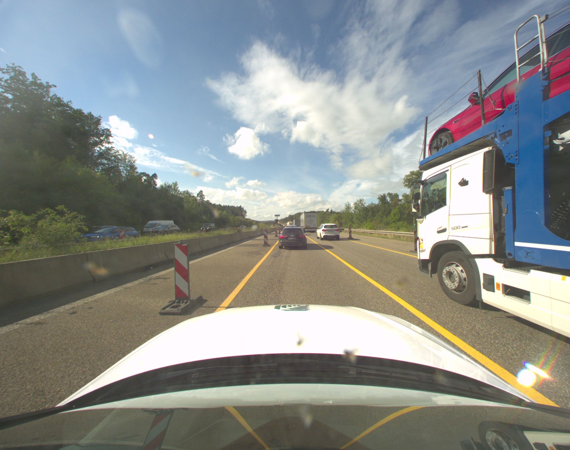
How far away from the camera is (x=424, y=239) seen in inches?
198

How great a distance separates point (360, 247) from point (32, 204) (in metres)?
30.6

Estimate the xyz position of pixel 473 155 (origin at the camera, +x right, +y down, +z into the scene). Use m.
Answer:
(3.12, -1.15, 3.61)

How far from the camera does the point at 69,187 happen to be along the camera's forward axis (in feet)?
82.6

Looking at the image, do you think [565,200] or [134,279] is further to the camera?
[134,279]

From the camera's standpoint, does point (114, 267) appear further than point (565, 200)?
Yes

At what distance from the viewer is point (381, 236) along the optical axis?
23463mm

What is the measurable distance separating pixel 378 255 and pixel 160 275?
29.1 feet

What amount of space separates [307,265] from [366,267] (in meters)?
2.06

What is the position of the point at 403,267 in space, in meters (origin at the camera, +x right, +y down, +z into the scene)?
(3.92, 1.50, 7.30)

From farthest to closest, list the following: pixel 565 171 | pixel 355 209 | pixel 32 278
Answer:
1. pixel 355 209
2. pixel 32 278
3. pixel 565 171

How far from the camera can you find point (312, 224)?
42.2 m

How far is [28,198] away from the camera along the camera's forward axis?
20.6 meters

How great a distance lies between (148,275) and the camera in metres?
6.67

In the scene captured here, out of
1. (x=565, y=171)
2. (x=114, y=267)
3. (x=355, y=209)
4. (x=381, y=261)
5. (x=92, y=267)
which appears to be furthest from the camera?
(x=355, y=209)

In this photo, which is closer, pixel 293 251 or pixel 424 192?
pixel 424 192

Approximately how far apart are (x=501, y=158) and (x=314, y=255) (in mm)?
8270

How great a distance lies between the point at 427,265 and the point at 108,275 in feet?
29.0

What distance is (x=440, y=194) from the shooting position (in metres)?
4.62

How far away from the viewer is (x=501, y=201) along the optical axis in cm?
317

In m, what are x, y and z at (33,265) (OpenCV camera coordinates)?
(-5.68, 0.92, 4.74)

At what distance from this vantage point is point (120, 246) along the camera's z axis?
762cm

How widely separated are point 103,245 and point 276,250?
7998 millimetres
